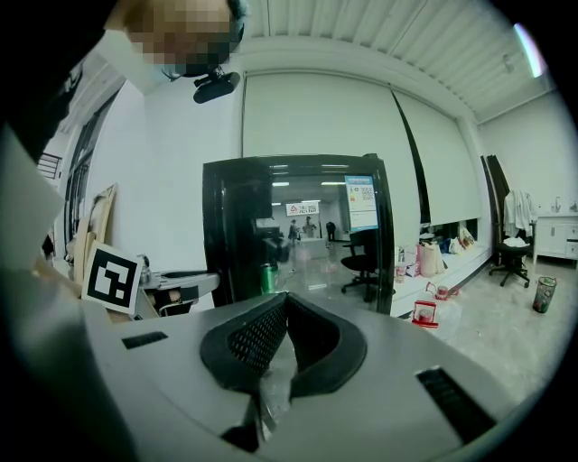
How much distance separates the camera from the spot at 297,226? Reply in plain English. -> The range from the camera to the spot at 297,226 is 257 millimeters.
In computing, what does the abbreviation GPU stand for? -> Graphics processing unit
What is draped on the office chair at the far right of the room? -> A pale, whitish garment or cloth is draped on the chair.
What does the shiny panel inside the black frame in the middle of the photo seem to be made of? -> It seems to be made of glass.
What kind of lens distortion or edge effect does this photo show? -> Fisheye distortion with dark corners
